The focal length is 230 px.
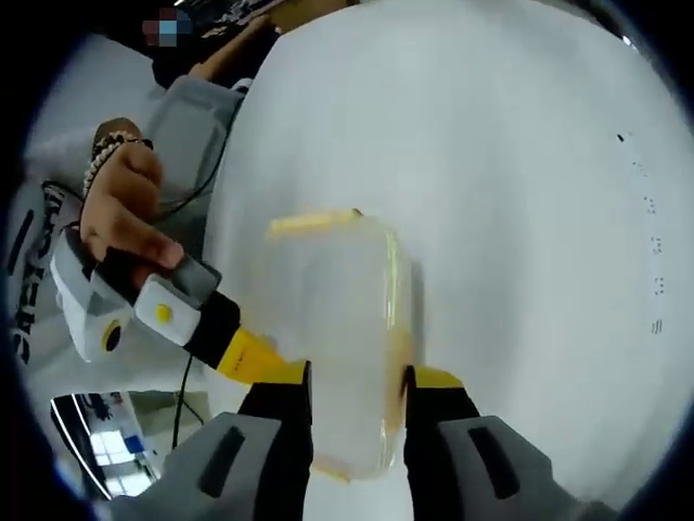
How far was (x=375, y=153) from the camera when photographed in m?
0.201

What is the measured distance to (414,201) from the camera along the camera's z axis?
7.17 inches

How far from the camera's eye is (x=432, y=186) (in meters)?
0.177

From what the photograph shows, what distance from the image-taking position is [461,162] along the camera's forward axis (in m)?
0.169

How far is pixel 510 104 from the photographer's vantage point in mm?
151

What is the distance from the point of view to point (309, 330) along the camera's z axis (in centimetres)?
20.5

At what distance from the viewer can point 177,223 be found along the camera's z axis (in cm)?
28.6

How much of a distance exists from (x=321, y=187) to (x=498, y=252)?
0.173 metres

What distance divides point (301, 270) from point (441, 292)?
128 millimetres

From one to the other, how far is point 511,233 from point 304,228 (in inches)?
7.26

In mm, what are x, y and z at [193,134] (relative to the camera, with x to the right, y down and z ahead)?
(-298, -239, 291)

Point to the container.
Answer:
(337, 326)

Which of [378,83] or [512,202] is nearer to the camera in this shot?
[512,202]

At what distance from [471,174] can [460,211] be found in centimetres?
3.6

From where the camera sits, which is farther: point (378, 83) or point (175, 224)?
point (175, 224)

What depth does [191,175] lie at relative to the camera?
0.303m

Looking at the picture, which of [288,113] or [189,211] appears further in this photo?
[189,211]

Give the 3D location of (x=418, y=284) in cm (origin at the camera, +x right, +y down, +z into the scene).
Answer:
(4.8, 1.6, 17.4)
